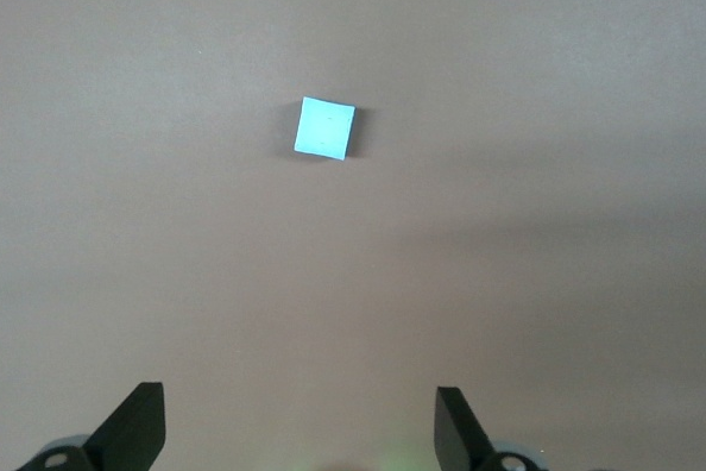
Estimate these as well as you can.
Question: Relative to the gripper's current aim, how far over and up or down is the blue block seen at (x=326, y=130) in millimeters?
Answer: Right 6 mm; up 154 mm.

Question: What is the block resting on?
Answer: A plain greyish-brown surface

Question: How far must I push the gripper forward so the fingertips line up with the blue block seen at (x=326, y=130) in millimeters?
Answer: ~373 mm.

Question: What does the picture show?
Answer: A light blue block sits on a plain greyish-brown surface, with two black gripper fingers at the bottom edge.

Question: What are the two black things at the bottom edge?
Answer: Gripper fingers

